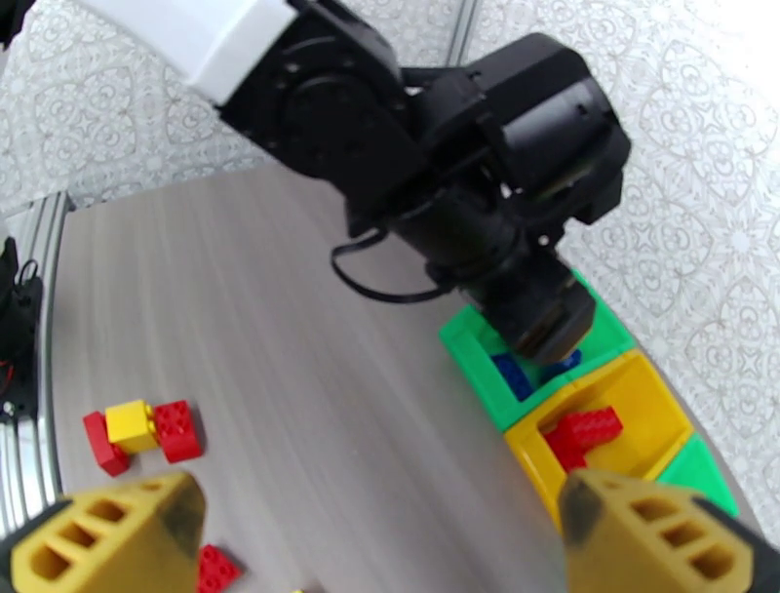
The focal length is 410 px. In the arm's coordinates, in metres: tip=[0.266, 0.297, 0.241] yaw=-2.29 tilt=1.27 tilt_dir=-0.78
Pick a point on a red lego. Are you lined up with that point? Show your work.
Red lego: at (115, 461)
Spot straight below the gripper: (335, 579)
Error right in the picture ≈ -0.185 m
Error up in the picture ≈ 0.058 m
Picture right, in the arm's axes = (cos(yaw), sin(yaw)) = (cos(-2.29), sin(-2.29)) = (-0.659, -0.752)
Picture up, in the arm's axes = (-sin(yaw), cos(yaw)) = (0.752, -0.659)
Move = error right × picture right + error up × picture up = -0.185 × (-0.659, -0.752) + 0.058 × (0.752, -0.659) = (0.166, 0.101) m
New position = tip + move = (0.266, 0.297) + (0.166, 0.101) = (0.432, 0.398) m
Distance to move = √(0.166² + 0.101²) = 0.194 m
Lined up (within 0.02 m)? 0.194 ≥ 0.02, so no
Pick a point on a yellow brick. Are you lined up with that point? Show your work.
Yellow brick: at (131, 420)
Spot straight below the gripper: (335, 579)
Error right in the picture ≈ -0.177 m
Error up in the picture ≈ 0.094 m
Picture right, in the arm's axes = (cos(yaw), sin(yaw)) = (cos(-2.29), sin(-2.29)) = (-0.659, -0.752)
Picture up, in the arm's axes = (-sin(yaw), cos(yaw)) = (0.752, -0.659)
Move = error right × picture right + error up × picture up = -0.177 × (-0.659, -0.752) + 0.094 × (0.752, -0.659) = (0.187, 0.071) m
New position = tip + move = (0.266, 0.297) + (0.187, 0.071) = (0.453, 0.368) m
Distance to move = √(0.187² + 0.071²) = 0.200 m
Lined up (within 0.02 m)? 0.200 ≥ 0.02, so no
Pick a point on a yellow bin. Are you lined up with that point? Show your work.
Yellow bin: at (629, 385)
Spot straight below the gripper: (335, 579)
Error right in the picture ≈ 0.303 m
Error up in the picture ≈ 0.171 m
Picture right, in the arm's axes = (cos(yaw), sin(yaw)) = (cos(-2.29), sin(-2.29)) = (-0.659, -0.752)
Picture up, in the arm's axes = (-sin(yaw), cos(yaw)) = (0.752, -0.659)
Move = error right × picture right + error up × picture up = 0.303 × (-0.659, -0.752) + 0.171 × (0.752, -0.659) = (-0.071, -0.341) m
New position = tip + move = (0.266, 0.297) + (-0.071, -0.341) = (0.195, -0.044) m
Distance to move = √((-0.071)² + (-0.341)²) = 0.348 m
Lined up (within 0.02 m)? 0.348 ≥ 0.02, so no
